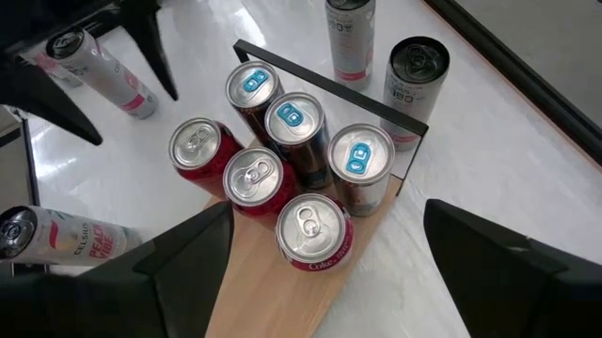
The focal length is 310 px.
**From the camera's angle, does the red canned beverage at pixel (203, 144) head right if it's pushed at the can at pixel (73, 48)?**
No

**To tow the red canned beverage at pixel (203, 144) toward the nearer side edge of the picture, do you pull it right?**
No

